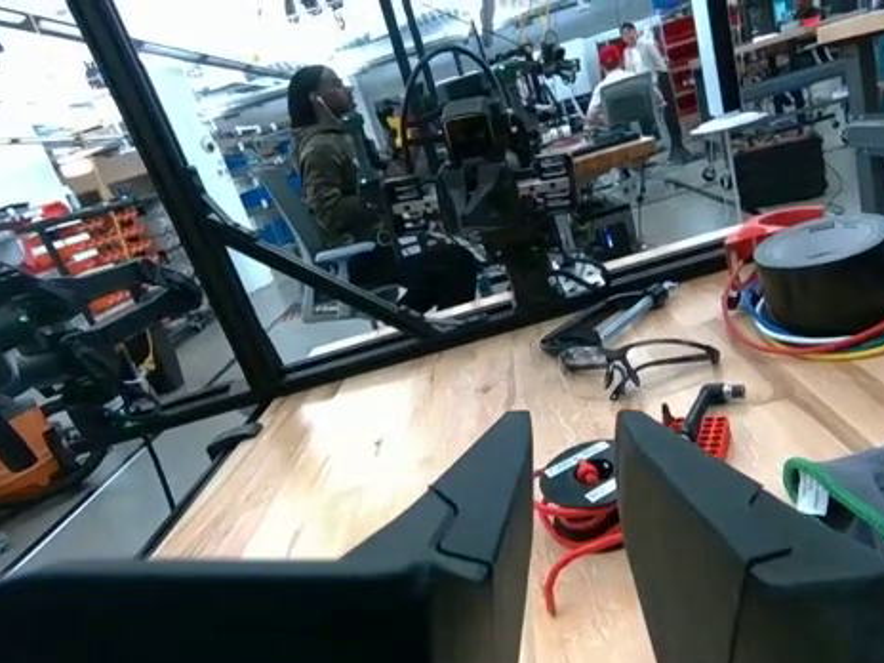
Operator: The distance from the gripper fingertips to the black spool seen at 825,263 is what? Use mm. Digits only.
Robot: 437
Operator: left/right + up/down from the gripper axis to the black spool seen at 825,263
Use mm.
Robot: right by 230; down by 57
